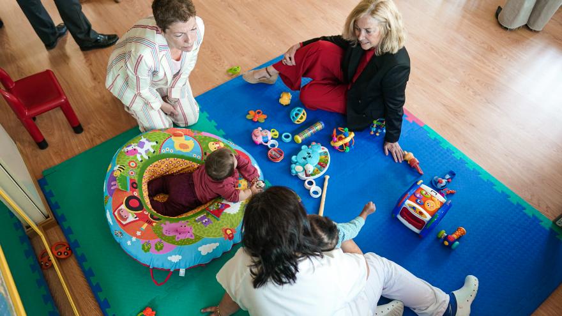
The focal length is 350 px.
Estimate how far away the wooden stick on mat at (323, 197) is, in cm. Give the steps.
Edges: (327, 175), (320, 215)
Real size ≈ 24.6 cm
Size in pixels = √((327 - 320)² + (215 - 175)²) = 41 px
Distance = focal length · real size / size in pixels = 350 · 24.6 / 41 = 210.0 cm
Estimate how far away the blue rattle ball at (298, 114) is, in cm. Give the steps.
Edges: (298, 106), (298, 124)
Real size ≈ 12.1 cm
Size in pixels = 124 - 106 = 18 px
Distance = focal length · real size / size in pixels = 350 · 12.1 / 18 = 235.3 cm
